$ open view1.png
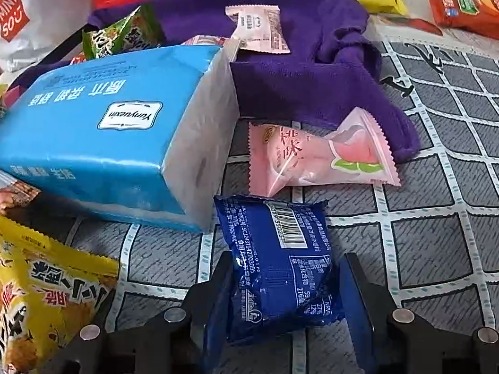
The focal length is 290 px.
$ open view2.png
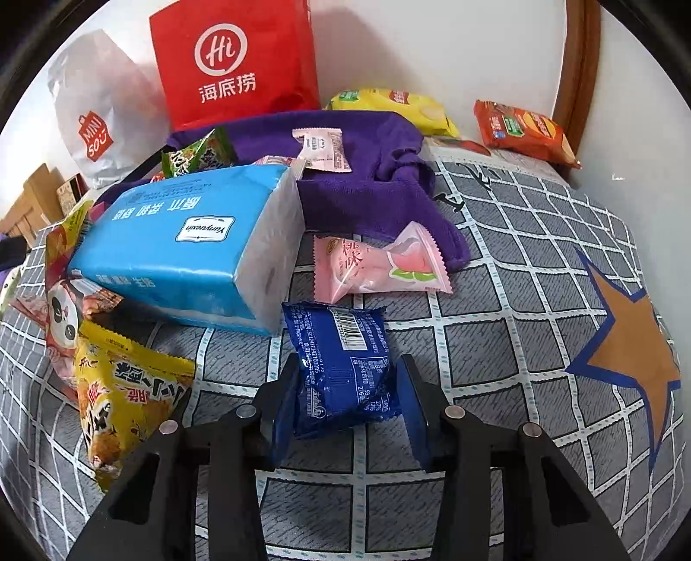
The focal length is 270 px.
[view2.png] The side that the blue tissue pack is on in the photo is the left.
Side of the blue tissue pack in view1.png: left.
